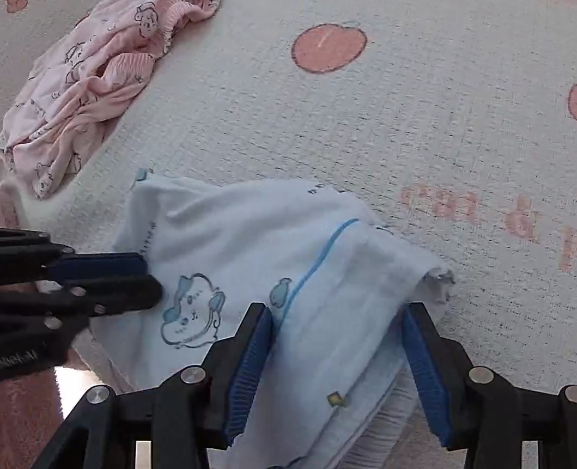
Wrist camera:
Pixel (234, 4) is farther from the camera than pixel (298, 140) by 7 centimeters.
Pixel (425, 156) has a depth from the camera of 17 centimeters.
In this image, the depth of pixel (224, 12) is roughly 27 centimeters.
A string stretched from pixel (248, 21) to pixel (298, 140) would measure 15 centimeters.
